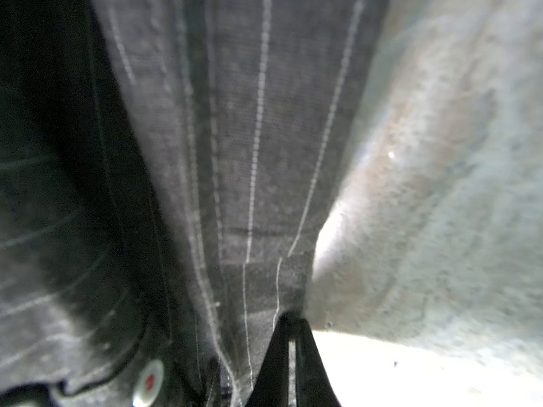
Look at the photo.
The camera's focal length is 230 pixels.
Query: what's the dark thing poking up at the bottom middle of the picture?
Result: probably the gripper's fingers
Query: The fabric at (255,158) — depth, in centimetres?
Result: 5.5
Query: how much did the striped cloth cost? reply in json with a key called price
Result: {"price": "can't tell from the photo"}
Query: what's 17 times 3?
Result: 51
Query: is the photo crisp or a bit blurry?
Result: a bit blurry
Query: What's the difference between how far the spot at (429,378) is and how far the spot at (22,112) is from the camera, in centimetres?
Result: 2.8
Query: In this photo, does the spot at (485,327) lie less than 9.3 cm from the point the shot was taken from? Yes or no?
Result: yes
